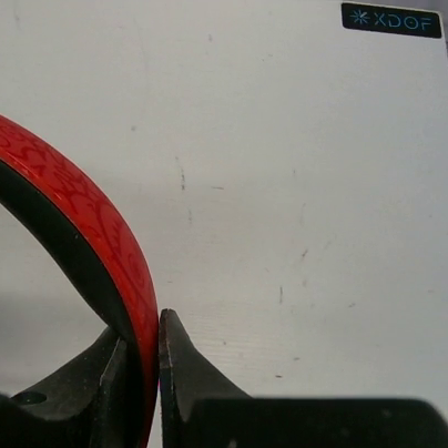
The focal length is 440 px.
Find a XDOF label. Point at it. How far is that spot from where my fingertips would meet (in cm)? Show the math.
Where the fingertips would meet: pixel (148, 321), depth ≈ 14.9 cm
XDOF label: pixel (390, 21), depth ≈ 46.2 cm
Forward = object depth - fingertip depth = 46.2 - 14.9 = 31.3 cm
Right of the fingertips ≈ 24.7 cm
Down from the fingertips ≈ -28.7 cm
Total distance = √(forward² + right² + down²) = √(31.3² + 24.7² + (-28.7)²) = 49.1 cm
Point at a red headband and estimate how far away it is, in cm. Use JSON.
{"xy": [33, 177], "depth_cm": 10.2}
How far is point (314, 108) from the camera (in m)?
0.427
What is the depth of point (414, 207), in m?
0.407
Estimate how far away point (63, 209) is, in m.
0.103
